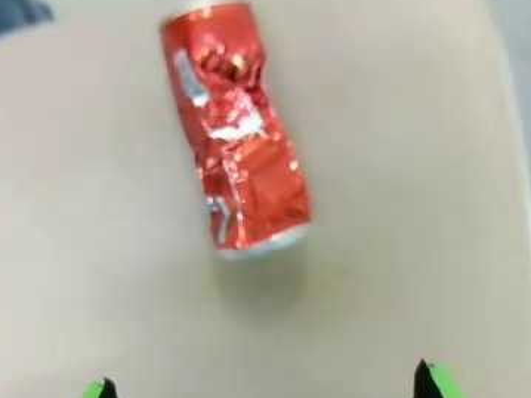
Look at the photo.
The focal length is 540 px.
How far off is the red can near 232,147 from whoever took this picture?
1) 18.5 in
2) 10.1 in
2
